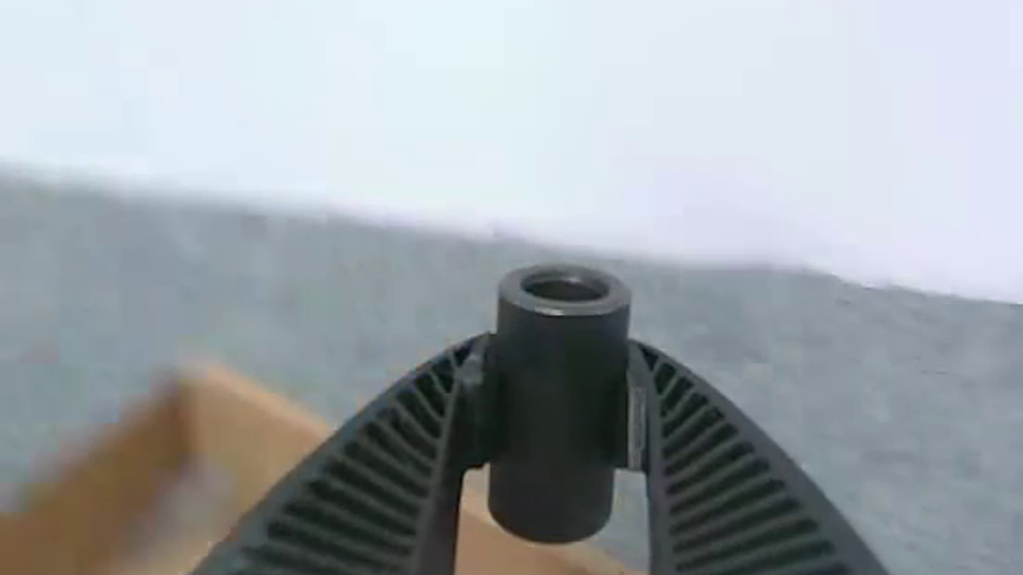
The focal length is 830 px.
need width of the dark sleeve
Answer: 1.9 cm
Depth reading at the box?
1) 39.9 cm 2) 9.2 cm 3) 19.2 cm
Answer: 3
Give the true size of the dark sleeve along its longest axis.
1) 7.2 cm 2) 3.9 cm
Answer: 2
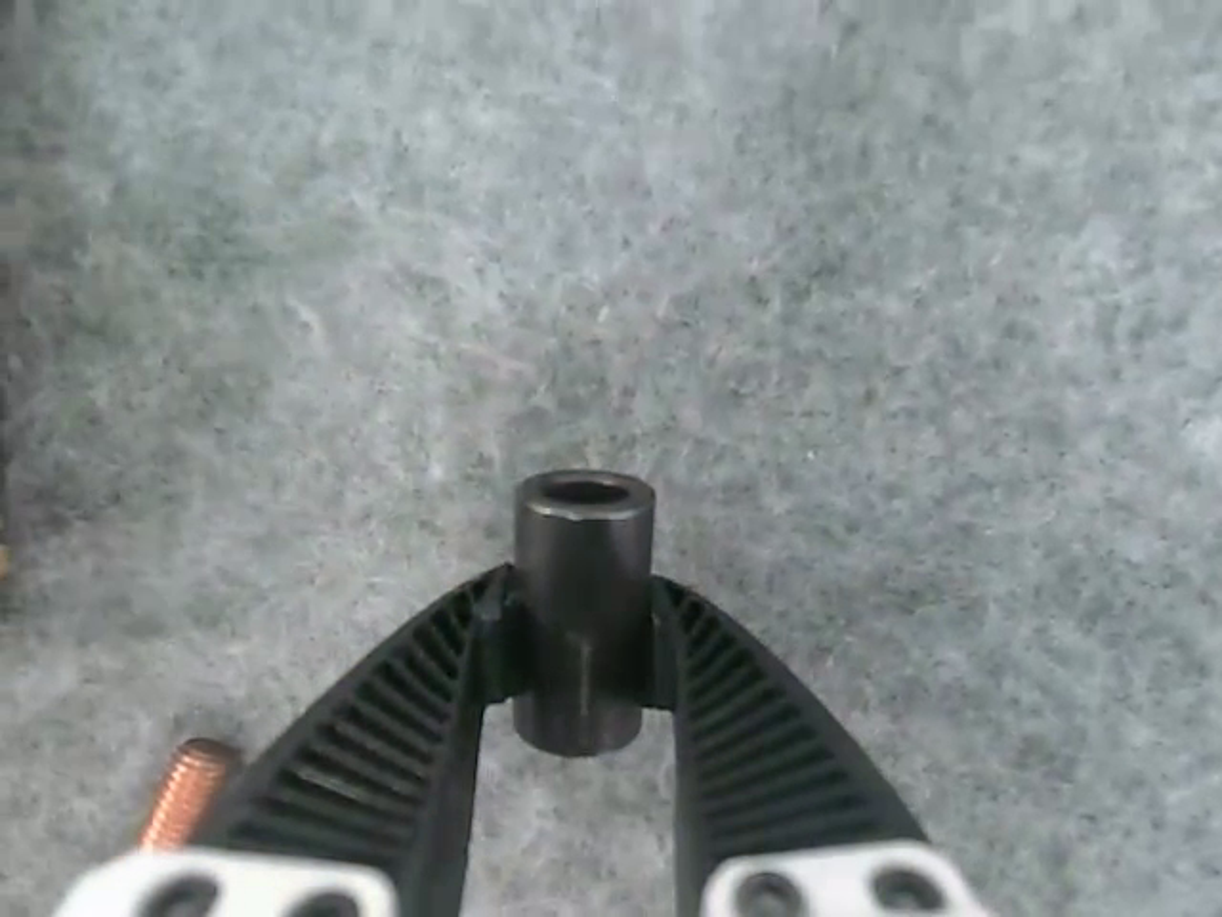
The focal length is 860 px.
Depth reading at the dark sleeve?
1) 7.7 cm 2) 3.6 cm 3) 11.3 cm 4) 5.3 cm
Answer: 3
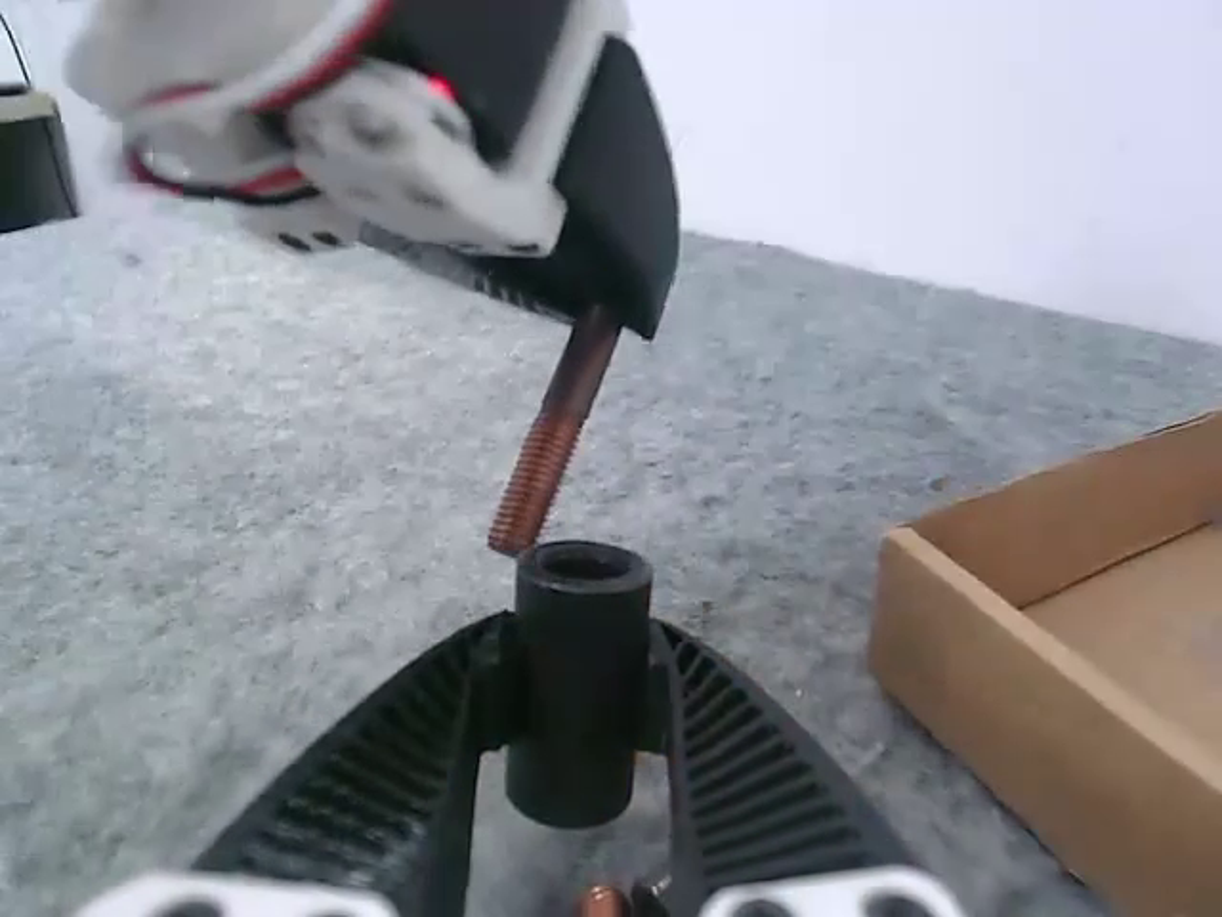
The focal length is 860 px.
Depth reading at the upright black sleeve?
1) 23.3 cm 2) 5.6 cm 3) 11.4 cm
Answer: 3
